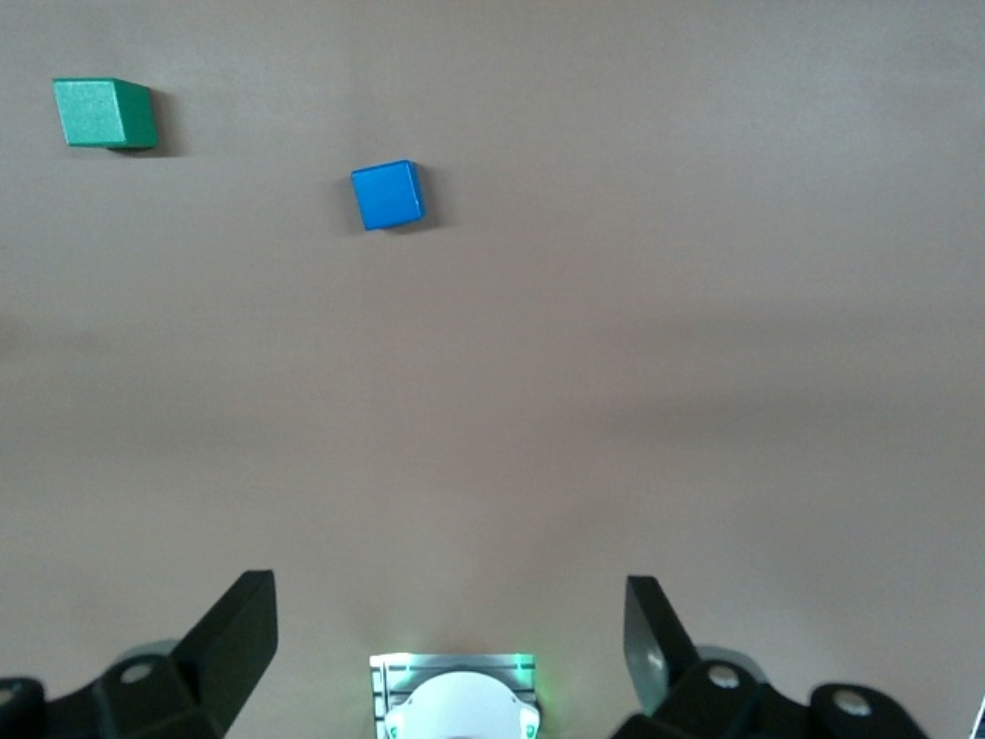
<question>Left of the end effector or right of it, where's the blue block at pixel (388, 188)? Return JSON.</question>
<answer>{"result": "left"}</answer>
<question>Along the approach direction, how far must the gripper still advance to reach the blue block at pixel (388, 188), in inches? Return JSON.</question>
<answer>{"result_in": 13.9}</answer>
